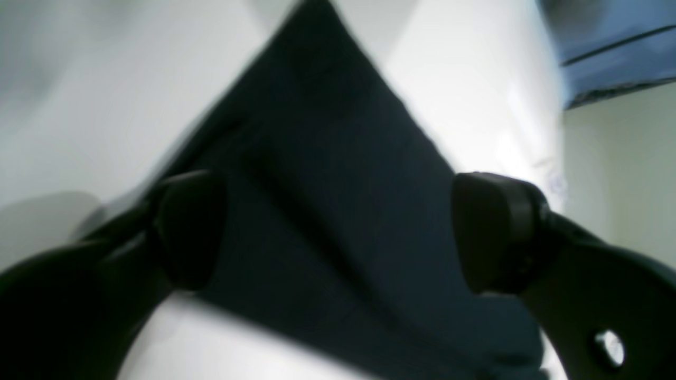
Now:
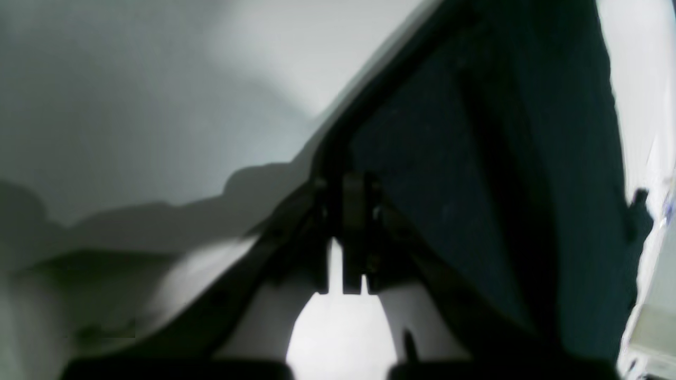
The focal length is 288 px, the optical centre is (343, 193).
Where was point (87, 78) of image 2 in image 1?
out of view
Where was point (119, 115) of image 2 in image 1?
out of view
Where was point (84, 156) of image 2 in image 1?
out of view
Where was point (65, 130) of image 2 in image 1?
out of view
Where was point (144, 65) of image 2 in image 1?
out of view
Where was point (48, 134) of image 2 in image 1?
out of view
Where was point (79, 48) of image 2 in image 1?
out of view
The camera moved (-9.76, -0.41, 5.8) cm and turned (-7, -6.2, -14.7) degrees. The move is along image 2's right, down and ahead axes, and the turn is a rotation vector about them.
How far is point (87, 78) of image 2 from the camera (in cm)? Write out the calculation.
Same point in image 1: out of view, so can't triangulate
Depth ~ 8.2 cm
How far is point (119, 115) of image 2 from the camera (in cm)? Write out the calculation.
Same point in image 1: out of view, so can't triangulate
Depth ~ 8.7 cm
